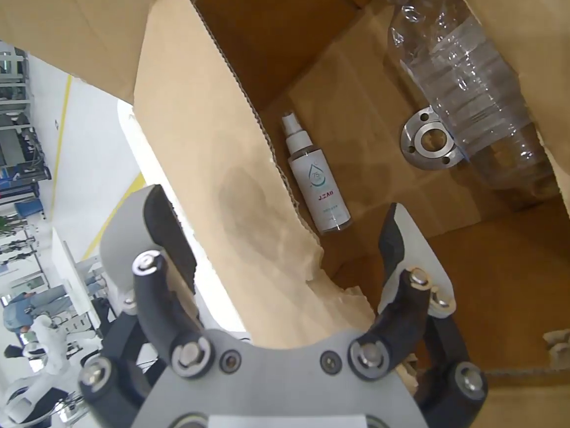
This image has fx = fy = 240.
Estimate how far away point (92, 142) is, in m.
2.266
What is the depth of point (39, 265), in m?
4.535
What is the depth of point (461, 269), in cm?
17.8
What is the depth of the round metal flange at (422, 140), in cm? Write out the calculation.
Actual size: about 5.5 cm
Edge pixels: (408, 120), (443, 169)
Size in the image = sqrt((443 - 408)^2 + (169 - 120)^2) = 60 px
Distance = focal length * actual size / size in the image = 240 * 5.5 / 60 = 22.0 cm
